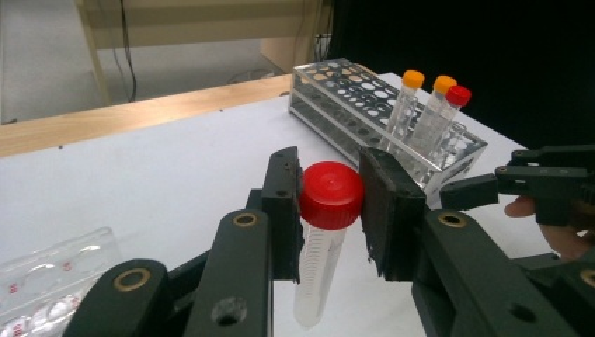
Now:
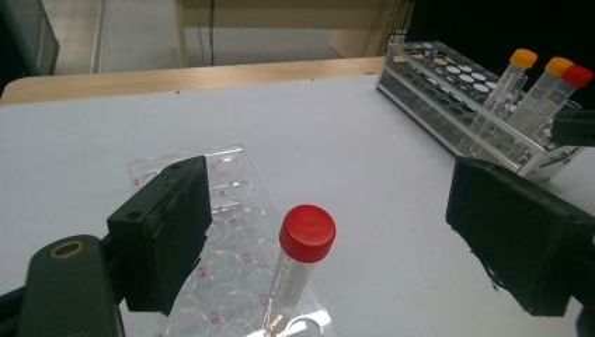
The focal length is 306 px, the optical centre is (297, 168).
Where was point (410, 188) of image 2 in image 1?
hidden
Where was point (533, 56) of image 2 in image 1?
[421, 77]
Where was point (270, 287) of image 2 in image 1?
out of view
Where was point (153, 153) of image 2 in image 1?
[22, 233]
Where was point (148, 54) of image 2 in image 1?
[60, 80]
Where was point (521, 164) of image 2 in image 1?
[425, 183]
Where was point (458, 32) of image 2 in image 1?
[376, 35]
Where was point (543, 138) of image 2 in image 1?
[440, 156]
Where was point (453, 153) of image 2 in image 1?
hidden
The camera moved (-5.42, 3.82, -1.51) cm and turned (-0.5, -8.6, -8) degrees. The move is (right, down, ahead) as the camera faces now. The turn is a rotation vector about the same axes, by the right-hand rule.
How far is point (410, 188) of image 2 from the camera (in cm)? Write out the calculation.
In image 1: hidden, so can't triangulate
Depth by eye ≈ 32.8 cm
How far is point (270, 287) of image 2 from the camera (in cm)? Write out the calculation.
In image 1: out of view, so can't triangulate
Depth by eye ≈ 15.1 cm
